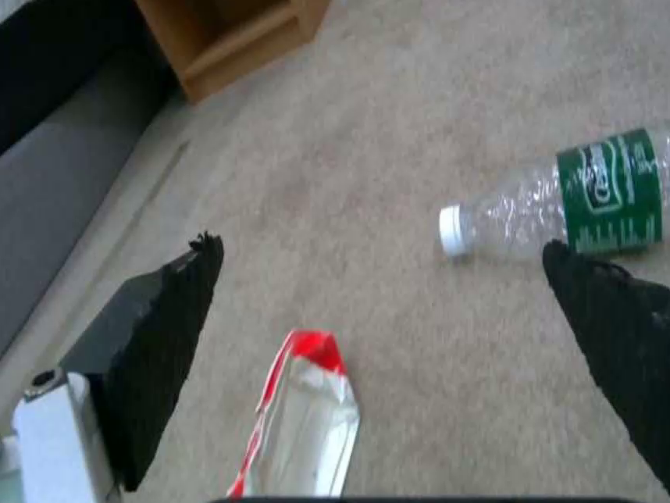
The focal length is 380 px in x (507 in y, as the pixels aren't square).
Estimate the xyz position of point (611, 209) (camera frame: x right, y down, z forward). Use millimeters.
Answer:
(178, -20, 235)

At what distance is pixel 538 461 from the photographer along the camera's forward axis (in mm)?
219

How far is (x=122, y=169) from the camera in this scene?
3.365ft

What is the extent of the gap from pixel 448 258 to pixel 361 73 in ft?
1.373

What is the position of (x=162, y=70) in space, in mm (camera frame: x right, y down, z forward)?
(-613, -485, 1371)

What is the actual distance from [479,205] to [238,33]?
34.92 inches

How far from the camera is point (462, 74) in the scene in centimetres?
50.9

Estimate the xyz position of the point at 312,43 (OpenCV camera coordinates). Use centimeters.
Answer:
(-5.2, -37.8, 91.7)

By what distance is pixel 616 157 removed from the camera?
236 millimetres

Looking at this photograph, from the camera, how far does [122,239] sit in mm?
744

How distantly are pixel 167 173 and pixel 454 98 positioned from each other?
0.637 m

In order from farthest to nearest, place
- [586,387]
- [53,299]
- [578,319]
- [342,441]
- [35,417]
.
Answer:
1. [53,299]
2. [342,441]
3. [586,387]
4. [578,319]
5. [35,417]

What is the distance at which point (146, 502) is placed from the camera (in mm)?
343

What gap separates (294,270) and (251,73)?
69.9 cm

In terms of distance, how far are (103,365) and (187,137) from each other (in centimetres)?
94.0

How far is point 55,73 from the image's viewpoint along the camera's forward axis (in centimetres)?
85.3

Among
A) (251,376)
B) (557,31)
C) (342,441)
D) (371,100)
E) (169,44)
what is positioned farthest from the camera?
(169,44)

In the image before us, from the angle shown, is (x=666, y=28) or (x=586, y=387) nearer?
(x=586, y=387)

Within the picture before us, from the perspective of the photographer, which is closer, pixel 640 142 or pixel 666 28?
pixel 640 142

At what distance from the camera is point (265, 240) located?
50.0cm

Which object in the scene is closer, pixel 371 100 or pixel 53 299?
pixel 371 100

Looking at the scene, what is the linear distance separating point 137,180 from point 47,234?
0.660 feet

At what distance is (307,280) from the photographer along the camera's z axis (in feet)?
1.364
